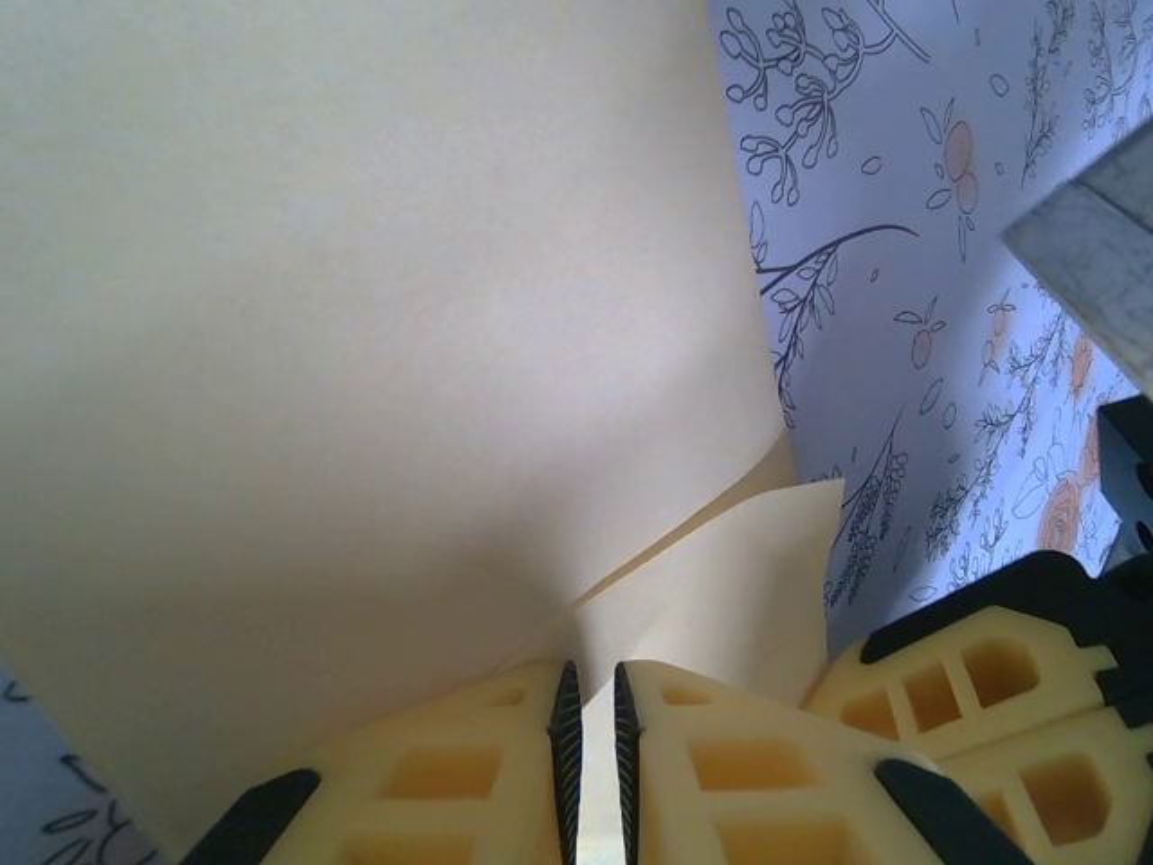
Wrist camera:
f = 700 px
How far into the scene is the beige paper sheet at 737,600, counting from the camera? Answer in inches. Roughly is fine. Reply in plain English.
Relative to the camera, the beige paper sheet at 737,600 sits at a depth of 5 inches.

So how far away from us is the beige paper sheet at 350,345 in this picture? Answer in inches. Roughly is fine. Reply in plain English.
The beige paper sheet at 350,345 has a depth from the camera of 3 inches.

